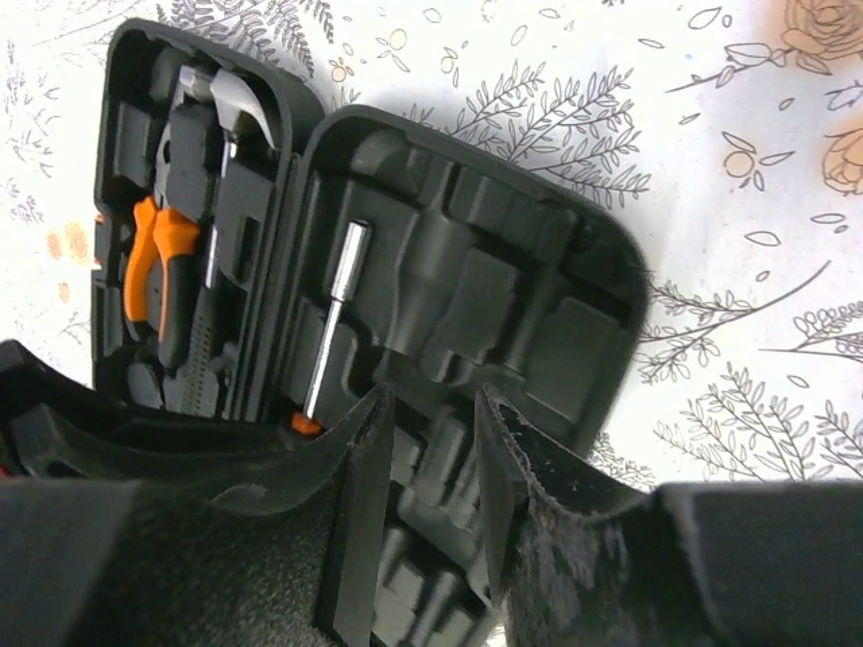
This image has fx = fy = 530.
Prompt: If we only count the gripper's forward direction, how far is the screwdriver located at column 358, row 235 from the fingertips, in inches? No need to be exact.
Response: That'd be 3 inches.

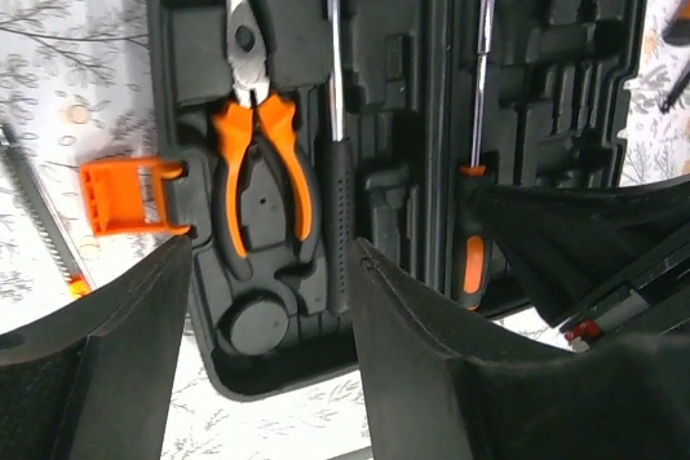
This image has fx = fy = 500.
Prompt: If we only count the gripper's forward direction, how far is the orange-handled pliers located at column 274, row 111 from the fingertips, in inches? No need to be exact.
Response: That'd be 4 inches.

